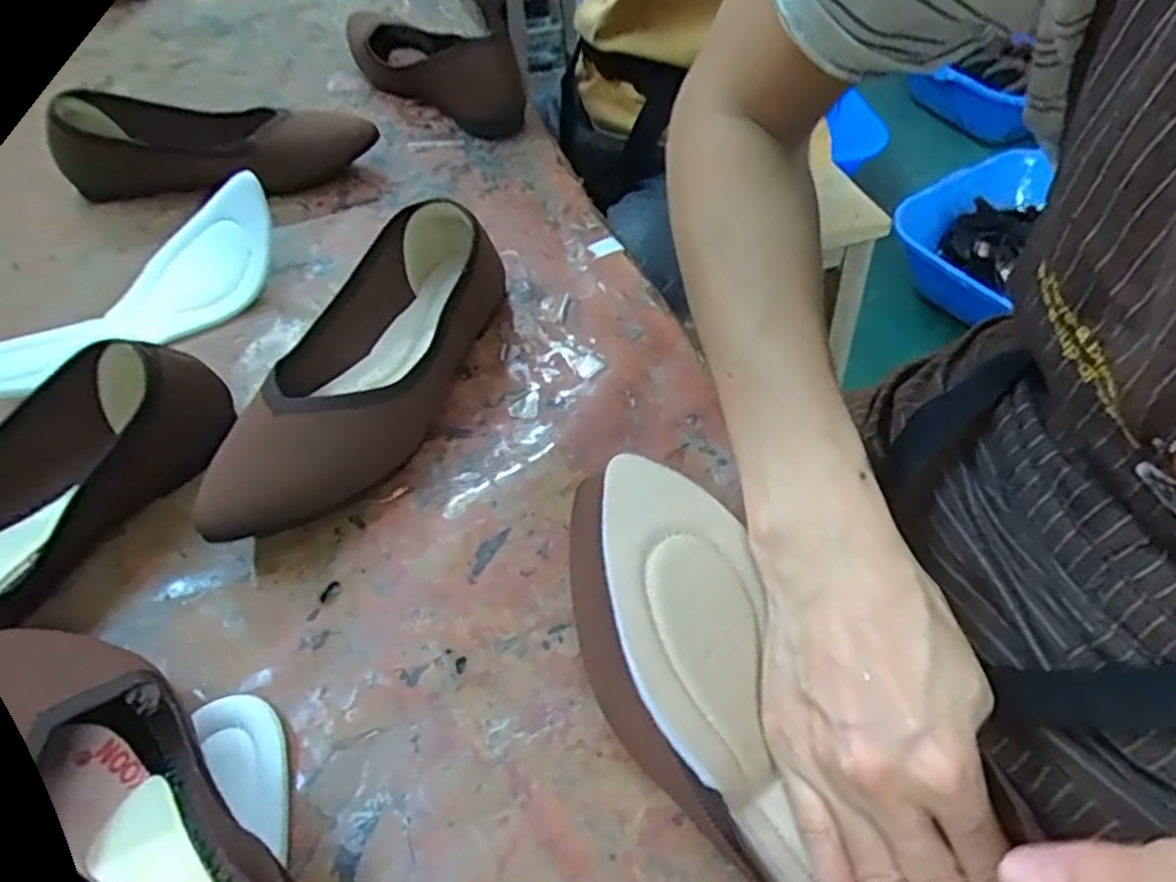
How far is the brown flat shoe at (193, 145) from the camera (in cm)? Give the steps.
Edges: (46, 113), (376, 141)
Actual size across the line of sight ≈ 27.5 cm
Size in pixels = √((376 - 46)² + (141 - 113)²) = 331 px
Focal length ≈ 710 px
Depth = focal length · actual size / size in pixels = 710 · 27.5 / 331 = 59.0 cm
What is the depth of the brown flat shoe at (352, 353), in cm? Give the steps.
Edges: (472, 213), (211, 542)
Actual size across the line of sight ≈ 24.1 cm
Size in pixels = √((472 - 211)² + (542 - 213)²) = 420 px
Depth = focal length · actual size / size in pixels = 710 · 24.1 / 420 = 40.7 cm
